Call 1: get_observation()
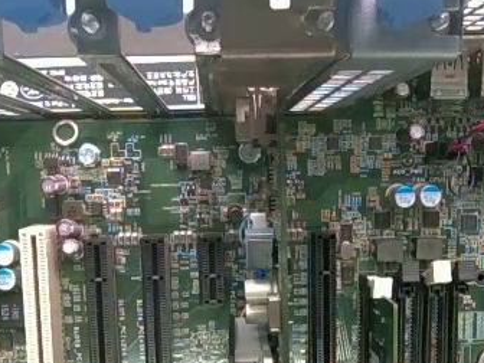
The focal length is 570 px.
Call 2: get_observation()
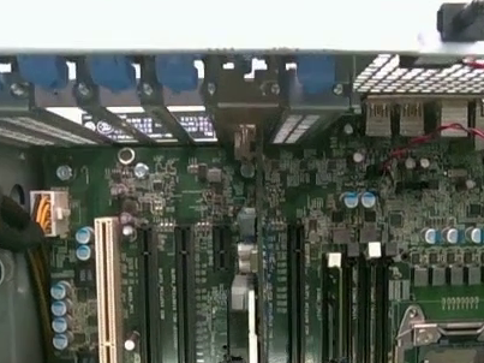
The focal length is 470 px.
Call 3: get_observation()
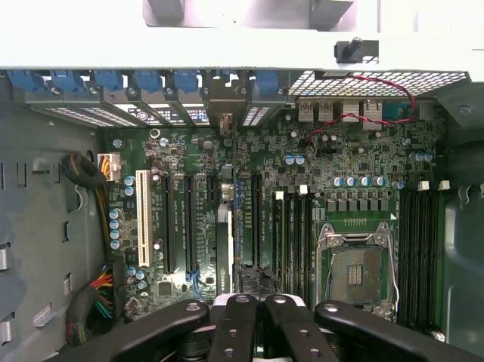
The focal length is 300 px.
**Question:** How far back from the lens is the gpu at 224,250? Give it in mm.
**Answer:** It's 206 mm away.

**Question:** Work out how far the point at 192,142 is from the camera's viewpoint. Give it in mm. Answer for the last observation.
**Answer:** It's about 273 mm away.

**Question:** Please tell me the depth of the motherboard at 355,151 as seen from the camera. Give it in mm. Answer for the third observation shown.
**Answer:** I'd say 279 mm.

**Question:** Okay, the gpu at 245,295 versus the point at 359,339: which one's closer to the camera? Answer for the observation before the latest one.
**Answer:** The gpu at 245,295, I think.

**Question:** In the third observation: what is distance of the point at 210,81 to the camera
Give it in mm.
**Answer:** Looks like 161 mm.

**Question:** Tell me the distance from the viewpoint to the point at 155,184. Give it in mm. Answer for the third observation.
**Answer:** Roughly 272 mm from the viewpoint.

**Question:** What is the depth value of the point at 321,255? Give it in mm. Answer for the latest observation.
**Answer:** I'd say 283 mm.

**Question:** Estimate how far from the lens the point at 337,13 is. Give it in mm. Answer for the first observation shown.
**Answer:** Roughly 100 mm.

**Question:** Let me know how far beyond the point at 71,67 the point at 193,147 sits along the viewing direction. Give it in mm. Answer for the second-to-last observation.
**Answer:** by 110 mm

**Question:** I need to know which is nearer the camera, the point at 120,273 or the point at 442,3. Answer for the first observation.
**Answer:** The point at 442,3 is nearer.

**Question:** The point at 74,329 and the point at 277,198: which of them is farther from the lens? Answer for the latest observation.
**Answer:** The point at 277,198 is more distant.

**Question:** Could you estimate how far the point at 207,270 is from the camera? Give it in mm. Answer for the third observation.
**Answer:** The point at 207,270 sits about 279 mm away.

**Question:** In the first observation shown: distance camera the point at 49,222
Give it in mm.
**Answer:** It's roughly 208 mm from the lens.

